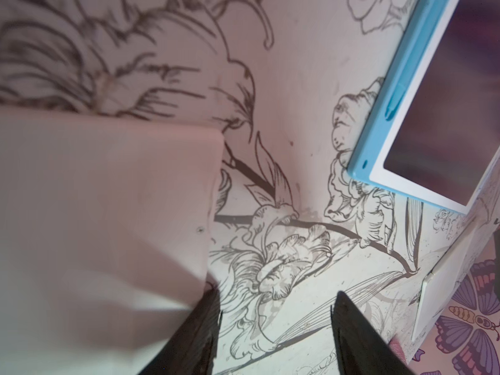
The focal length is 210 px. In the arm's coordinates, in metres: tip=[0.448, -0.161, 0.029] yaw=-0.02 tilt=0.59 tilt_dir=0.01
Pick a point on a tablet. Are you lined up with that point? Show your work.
Tablet: pixel (473, 59)
Going straight down, the gripper lands at: (262, 280)
Gap right in the image: about 0.148 m
Gap up in the image: about 0.095 m
Image right, in the arm's axes = (cos(yaw), sin(yaw)) = (cos(-0.02), sin(-0.02)) = (1.000, -0.020)
Image up, in the arm's axes = (-sin(yaw), cos(yaw)) = (0.020, 1.000)
Move = gap right * image right + gap up * image up = 0.148 * (1.000, -0.020) + 0.095 * (0.020, 1.000) = (0.150, 0.092) m
New position = tip + move = (0.448, -0.161) + (0.150, 0.092) = (0.598, -0.069) m
Distance to move = sqrt(0.150^2 + 0.092^2) = 0.176 m
Lined up (within 0.02 m)? 0.176 >= 0.02, so no
